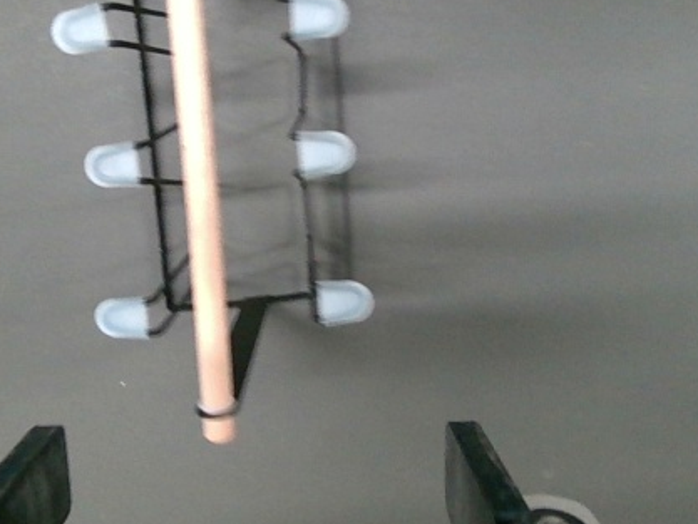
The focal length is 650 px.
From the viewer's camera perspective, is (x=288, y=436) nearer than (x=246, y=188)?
No

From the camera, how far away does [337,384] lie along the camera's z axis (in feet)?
1.59

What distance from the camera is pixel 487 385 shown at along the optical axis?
48.9 cm

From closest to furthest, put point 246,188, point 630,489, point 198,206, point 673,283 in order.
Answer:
point 198,206 → point 246,188 → point 673,283 → point 630,489

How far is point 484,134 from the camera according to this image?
44.7 centimetres

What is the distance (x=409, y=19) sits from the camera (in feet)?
1.40

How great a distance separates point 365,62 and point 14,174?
0.848 ft

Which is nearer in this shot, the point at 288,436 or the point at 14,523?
the point at 14,523

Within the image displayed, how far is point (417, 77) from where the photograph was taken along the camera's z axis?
0.44 meters

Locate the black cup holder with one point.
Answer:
(236, 173)

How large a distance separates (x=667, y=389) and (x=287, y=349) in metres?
0.28

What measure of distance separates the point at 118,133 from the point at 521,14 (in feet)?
0.94

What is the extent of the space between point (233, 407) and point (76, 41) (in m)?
0.18

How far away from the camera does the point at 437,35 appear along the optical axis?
1.413 ft

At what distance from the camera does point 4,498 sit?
0.12 metres

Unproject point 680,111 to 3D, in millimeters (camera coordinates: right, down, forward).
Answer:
(224, -103, 450)

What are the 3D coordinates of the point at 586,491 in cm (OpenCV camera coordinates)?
(17.8, 17.2, 51.2)

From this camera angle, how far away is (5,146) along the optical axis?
0.43 metres
